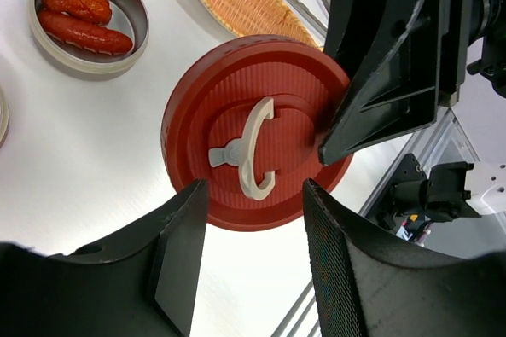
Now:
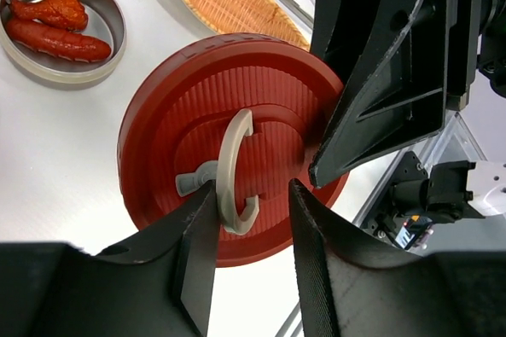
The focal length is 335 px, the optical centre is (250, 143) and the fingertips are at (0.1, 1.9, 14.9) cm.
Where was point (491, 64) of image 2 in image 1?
[490, 67]
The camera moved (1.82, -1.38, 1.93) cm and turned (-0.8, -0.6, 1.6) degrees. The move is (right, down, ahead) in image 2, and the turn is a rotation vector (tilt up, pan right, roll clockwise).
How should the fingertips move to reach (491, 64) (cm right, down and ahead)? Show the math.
In image 1: (490, 67)
Lens distortion: small
Corrected for the turn = (490, 67) rotated by (0.8, 0.6, -1.6) degrees = (494, 55)
Disparity in y = 55 - 64 = -9 px, too small to triangulate
Depth by eye: about 22.7 cm
Right of the camera: about 16.6 cm
Down from the camera: about -5.5 cm
From the fingertips = (right, down, depth) - fingertips = (16.6, -5.5, 22.7) - (0.1, 1.9, 14.9) = (16.5, -7.4, 7.8) cm
Between the fingers? no
